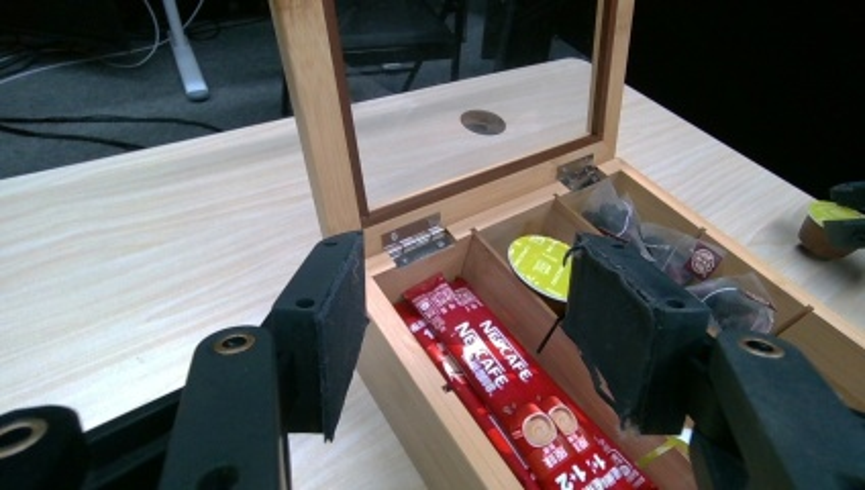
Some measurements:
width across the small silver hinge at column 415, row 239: 2.0 cm.
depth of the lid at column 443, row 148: 24.6 cm.
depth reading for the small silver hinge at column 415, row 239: 24.4 cm.
